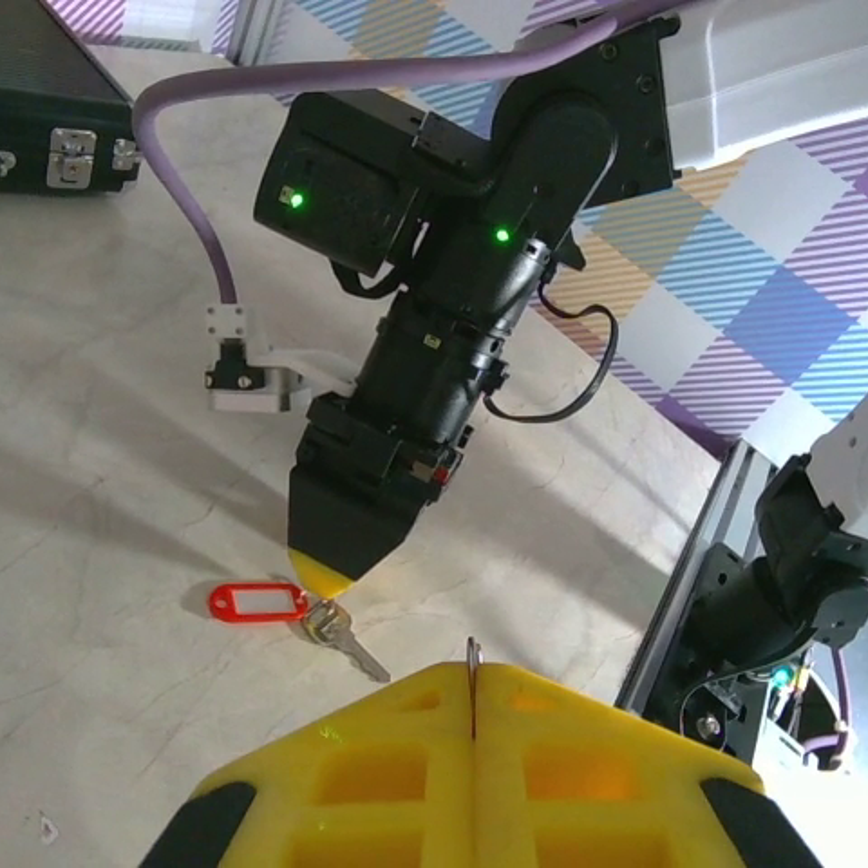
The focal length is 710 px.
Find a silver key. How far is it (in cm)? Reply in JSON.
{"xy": [326, 622], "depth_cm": 35.5}
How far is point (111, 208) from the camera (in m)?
0.504
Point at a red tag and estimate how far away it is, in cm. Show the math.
Pixel: (237, 601)
Edge pixels: (208, 603), (306, 603)
Apparent span = 306 - 208 = 98 px
True span: about 4.7 cm
Depth = focal length * true span / apparent span = 710 * 4.7 / 98 = 34.1 cm
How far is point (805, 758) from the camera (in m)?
0.462
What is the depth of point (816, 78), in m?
0.246
